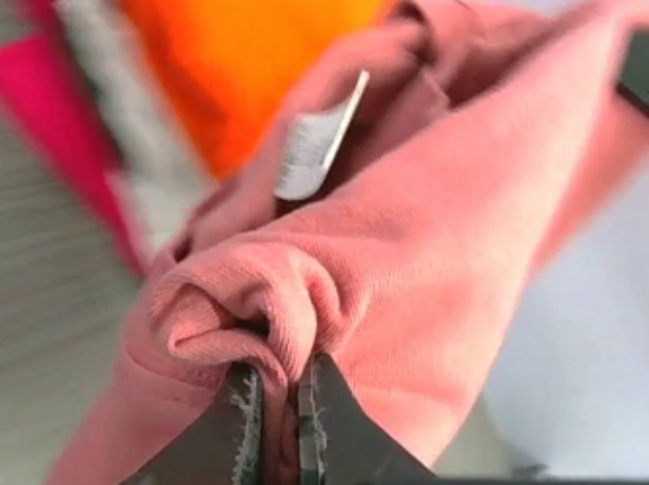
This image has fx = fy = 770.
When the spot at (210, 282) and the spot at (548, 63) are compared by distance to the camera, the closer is the spot at (210, 282).
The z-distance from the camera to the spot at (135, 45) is 420 millimetres.
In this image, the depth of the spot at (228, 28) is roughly 419 millimetres.
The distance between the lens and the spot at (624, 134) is 252 millimetres.
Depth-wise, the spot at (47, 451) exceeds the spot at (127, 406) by 235 millimetres.
